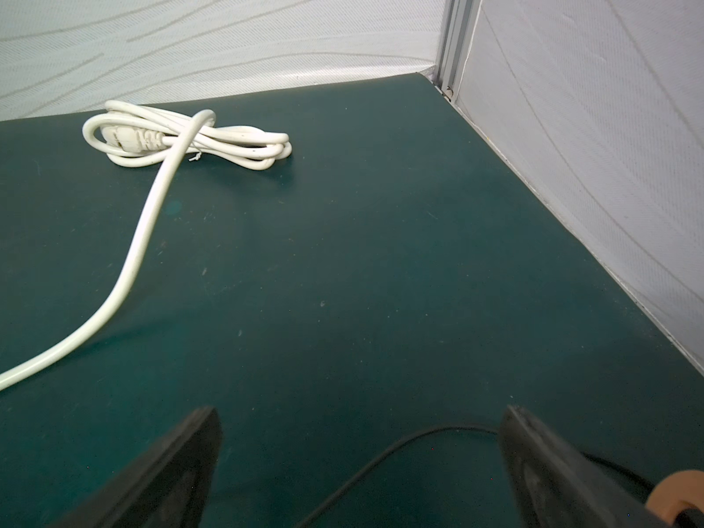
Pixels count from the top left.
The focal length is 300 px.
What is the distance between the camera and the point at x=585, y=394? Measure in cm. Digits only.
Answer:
17.1
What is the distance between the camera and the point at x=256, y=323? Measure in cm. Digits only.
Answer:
18.9
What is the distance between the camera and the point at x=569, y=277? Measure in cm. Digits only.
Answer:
21.8
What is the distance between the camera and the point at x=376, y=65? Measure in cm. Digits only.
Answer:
39.3
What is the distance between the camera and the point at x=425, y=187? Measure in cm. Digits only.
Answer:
27.1
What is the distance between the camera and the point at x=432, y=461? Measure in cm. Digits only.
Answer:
14.9
